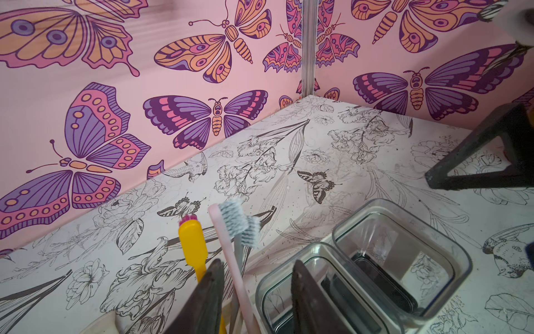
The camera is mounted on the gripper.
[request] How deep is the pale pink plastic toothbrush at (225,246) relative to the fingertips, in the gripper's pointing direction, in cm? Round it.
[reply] 1
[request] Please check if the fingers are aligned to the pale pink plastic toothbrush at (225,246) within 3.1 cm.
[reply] Yes
